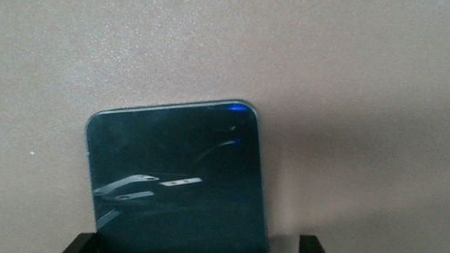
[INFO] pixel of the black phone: (180, 197)
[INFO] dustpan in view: N
